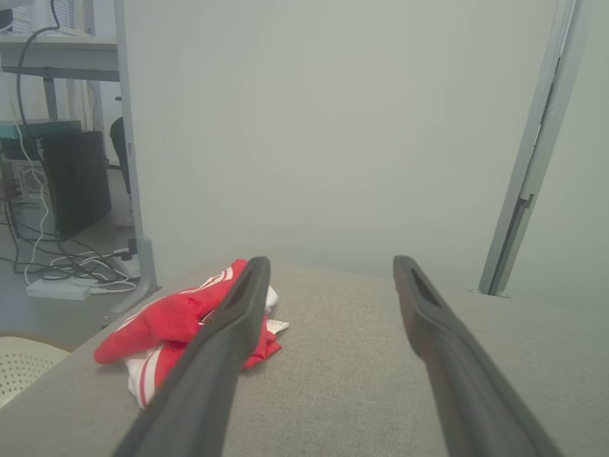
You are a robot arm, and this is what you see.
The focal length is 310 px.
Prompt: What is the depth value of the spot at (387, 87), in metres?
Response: 0.673 metres.

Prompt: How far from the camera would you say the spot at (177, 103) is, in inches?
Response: 31.5 inches.

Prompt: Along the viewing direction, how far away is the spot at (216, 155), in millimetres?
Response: 823 millimetres.

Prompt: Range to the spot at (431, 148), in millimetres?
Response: 691 millimetres.

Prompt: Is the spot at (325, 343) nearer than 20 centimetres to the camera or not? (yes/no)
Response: No.

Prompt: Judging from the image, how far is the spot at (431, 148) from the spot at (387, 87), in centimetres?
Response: 17.0 centimetres.

